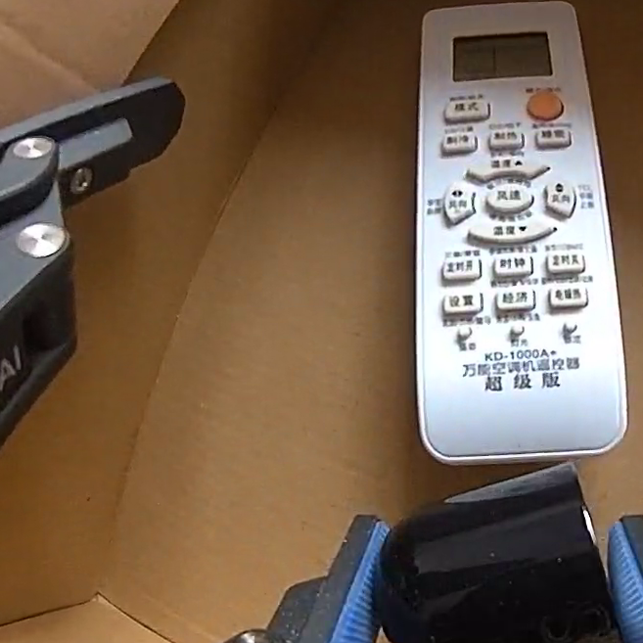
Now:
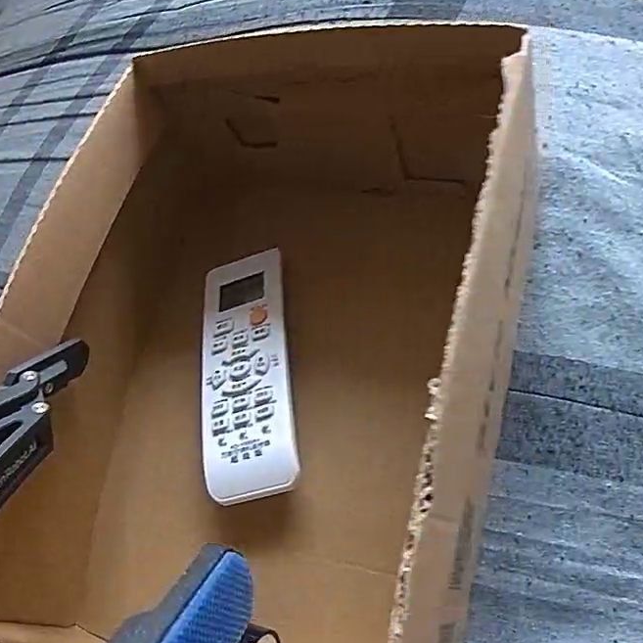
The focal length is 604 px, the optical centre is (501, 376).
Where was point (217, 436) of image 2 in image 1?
[454, 327]
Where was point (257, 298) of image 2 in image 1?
[540, 73]
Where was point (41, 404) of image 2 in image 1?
[57, 236]
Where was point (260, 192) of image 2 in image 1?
out of view
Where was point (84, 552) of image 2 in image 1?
[119, 485]
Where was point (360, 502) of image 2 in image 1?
out of view
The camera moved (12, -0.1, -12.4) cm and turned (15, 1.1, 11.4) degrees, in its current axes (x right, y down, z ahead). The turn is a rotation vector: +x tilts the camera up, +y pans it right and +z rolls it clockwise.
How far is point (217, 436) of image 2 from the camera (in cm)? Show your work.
Same point in image 1: (454, 327)
Lens distortion: too large to triangulate
Estimated depth ≈ 25.7 cm
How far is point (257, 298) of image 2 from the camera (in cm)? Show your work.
Same point in image 1: (540, 73)
Lens distortion: too large to triangulate
Estimated depth ≈ 29.1 cm
